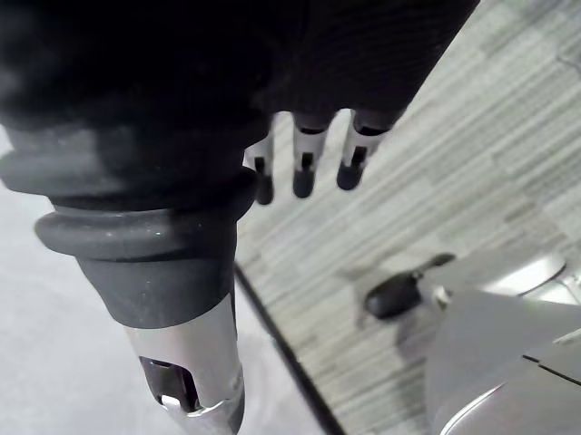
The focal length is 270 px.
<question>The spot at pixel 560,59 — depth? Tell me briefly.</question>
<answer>I'd say 19.4 inches.</answer>
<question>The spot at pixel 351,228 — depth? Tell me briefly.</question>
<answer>I'd say 24.0 inches.</answer>
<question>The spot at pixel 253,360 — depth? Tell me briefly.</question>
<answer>I'd say 20.5 inches.</answer>
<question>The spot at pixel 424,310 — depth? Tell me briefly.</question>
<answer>I'd say 21.5 inches.</answer>
